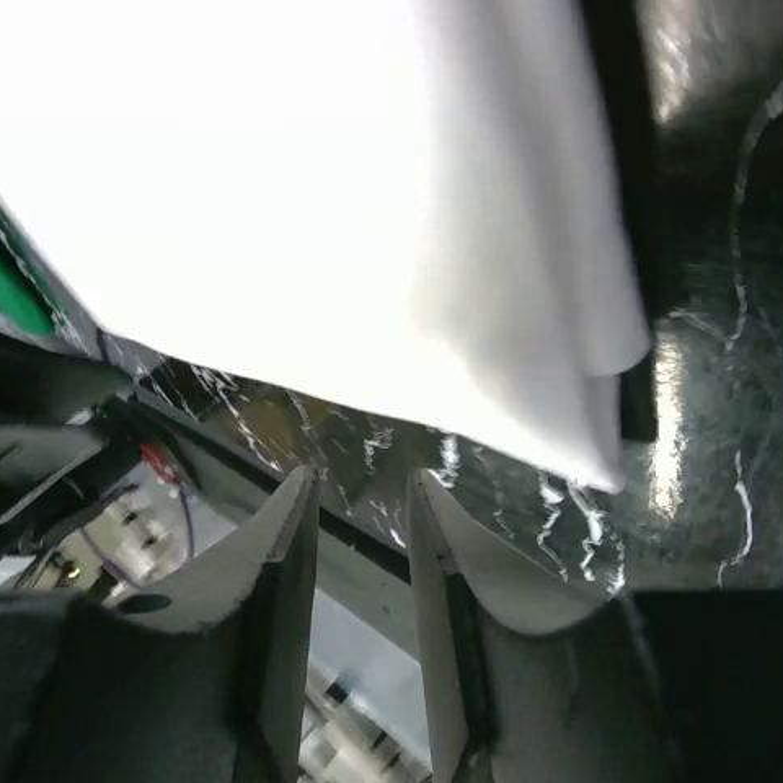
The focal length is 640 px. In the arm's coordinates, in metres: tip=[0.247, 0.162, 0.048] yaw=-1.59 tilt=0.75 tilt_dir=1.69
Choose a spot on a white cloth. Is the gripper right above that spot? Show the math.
White cloth: at (346, 203)
Going straight down, the gripper lands at: (443, 401)
Error right in the image ≈ -0.029 m
Error up in the image ≈ 0.047 m
Image right, in the arm's axes = (cos(yaw), sin(yaw)) = (cos(-1.59), sin(-1.59)) = (-0.019, -1.000)
Image up, in the arm's axes = (-sin(yaw), cos(yaw)) = (1.000, -0.019)
Move = error right × image right + error up × image up = -0.029 × (-0.019, -1.000) + 0.047 × (1.000, -0.019) = (0.048, 0.028) m
Goal = tip + move = (0.247, 0.162) + (0.048, 0.028) = (0.295, 0.190) m
Distance to move = √(0.048² + 0.028²) = 0.056 m
Lined up (within 0.02 m)? 0.056 ≥ 0.02, so no
